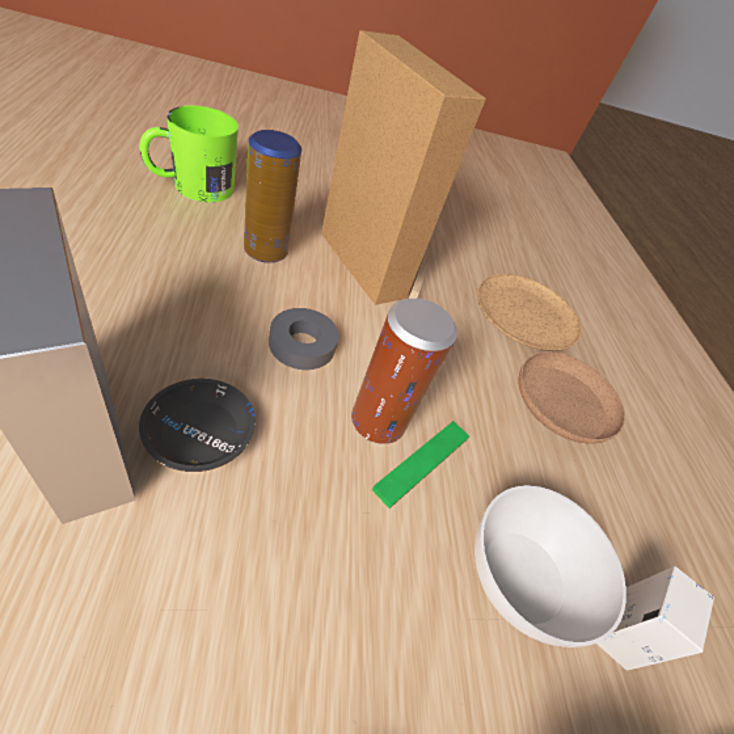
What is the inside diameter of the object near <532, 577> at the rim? 4.1 inches.
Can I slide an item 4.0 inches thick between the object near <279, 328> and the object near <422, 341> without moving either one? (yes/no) No.
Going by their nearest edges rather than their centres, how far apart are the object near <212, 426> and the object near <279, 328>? 2.4 inches.
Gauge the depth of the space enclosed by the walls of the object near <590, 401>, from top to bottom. 0.7 inches.
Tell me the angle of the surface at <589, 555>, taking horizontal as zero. 67°.
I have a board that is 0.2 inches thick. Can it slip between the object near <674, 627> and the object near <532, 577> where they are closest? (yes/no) Yes.
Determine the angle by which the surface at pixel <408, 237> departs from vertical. 0°.
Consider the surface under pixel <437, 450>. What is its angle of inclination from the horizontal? 0°.
